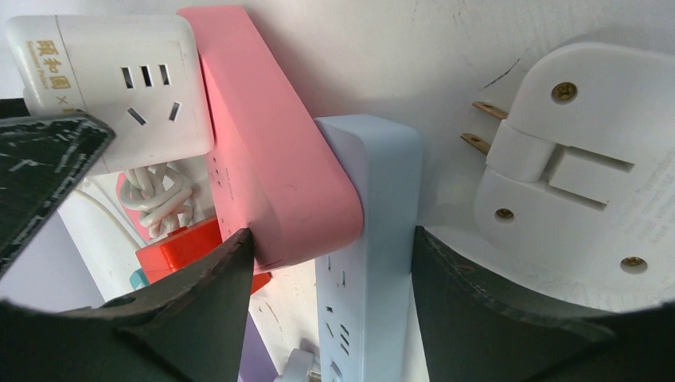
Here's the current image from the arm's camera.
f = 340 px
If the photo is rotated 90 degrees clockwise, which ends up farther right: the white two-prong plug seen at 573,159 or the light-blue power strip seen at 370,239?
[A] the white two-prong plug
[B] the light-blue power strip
A
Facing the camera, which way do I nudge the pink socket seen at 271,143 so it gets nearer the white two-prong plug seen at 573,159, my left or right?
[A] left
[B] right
A
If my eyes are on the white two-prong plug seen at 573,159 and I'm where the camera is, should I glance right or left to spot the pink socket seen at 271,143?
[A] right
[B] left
B
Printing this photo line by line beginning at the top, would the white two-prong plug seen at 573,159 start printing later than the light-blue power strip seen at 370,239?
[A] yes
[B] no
B
